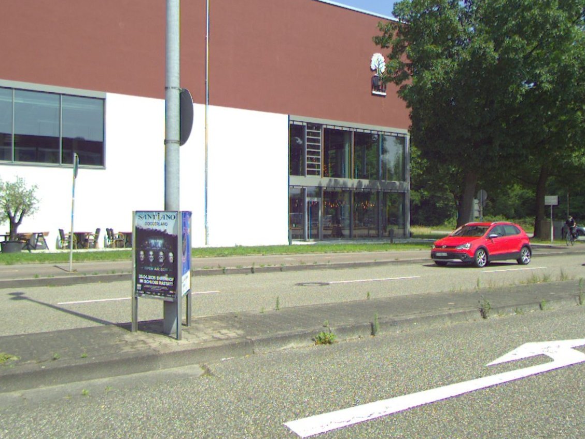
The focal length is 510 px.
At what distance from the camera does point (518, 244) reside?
18.6 metres

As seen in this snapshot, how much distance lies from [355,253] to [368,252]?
0.65 metres

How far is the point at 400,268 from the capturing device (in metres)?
15.3

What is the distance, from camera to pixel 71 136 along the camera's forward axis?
96.1ft

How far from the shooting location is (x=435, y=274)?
13195mm

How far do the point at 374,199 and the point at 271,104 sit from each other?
9753mm

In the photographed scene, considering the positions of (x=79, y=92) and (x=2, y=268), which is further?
(x=79, y=92)

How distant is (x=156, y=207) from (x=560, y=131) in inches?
1050

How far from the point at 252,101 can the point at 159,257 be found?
80.0 feet

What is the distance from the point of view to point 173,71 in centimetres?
521

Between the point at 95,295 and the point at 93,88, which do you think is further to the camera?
the point at 93,88

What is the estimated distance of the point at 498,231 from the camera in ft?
59.1

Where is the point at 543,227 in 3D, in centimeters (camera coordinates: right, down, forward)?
(1858, 52, 4005)

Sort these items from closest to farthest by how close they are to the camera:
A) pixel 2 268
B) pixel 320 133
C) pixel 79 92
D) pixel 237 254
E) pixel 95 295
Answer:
pixel 2 268 → pixel 95 295 → pixel 237 254 → pixel 79 92 → pixel 320 133

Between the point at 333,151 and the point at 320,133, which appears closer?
the point at 320,133

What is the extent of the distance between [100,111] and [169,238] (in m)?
20.8

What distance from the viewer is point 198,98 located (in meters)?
26.7

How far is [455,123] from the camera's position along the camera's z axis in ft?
86.0

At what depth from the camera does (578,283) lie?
9.62 m

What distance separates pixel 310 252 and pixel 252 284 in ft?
27.0

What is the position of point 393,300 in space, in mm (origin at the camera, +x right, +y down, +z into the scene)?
(1410, 1098, 7447)

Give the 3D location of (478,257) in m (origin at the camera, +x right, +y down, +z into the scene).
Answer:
(6.08, 1.18, 17.56)

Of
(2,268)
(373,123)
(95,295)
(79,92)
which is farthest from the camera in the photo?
(373,123)
